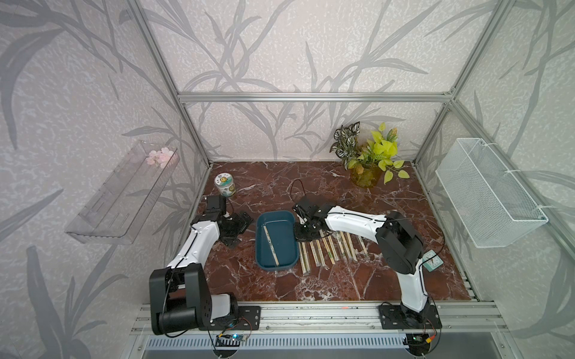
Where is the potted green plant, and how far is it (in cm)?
(365, 163), 98.8 cm
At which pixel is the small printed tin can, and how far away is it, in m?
(224, 181), 1.035 m
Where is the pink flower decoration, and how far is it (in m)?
(162, 156), 0.773 m
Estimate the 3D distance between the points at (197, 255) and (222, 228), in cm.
17.9
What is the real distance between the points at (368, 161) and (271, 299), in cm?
68.4
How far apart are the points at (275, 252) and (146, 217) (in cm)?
46.6
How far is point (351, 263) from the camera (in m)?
0.874
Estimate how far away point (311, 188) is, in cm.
112.0
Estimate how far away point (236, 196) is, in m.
1.088
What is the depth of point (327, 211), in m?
0.675
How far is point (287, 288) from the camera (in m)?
0.815
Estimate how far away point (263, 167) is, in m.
1.203
